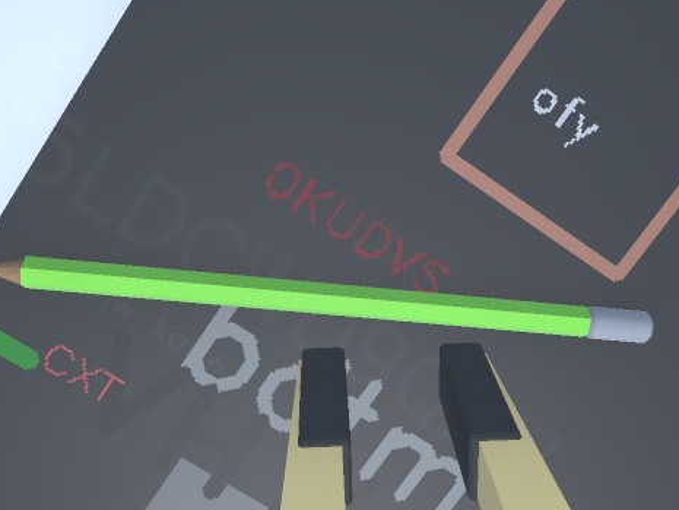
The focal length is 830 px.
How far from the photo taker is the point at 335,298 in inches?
7.08

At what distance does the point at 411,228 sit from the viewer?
18.4 cm

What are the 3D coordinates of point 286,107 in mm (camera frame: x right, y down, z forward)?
(-11, -32, 176)

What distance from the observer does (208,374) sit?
0.190 meters

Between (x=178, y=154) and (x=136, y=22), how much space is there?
1.11 inches

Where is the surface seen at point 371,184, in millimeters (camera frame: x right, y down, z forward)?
(7, -15, 181)

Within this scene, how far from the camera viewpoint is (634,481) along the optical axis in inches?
7.94

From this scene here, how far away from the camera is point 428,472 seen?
0.199m

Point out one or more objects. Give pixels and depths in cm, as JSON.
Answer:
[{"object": "pencil", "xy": [324, 298], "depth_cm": 18.0}]

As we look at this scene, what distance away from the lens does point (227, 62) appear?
173mm

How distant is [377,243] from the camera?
0.184 metres

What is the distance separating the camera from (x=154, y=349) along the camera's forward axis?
188mm
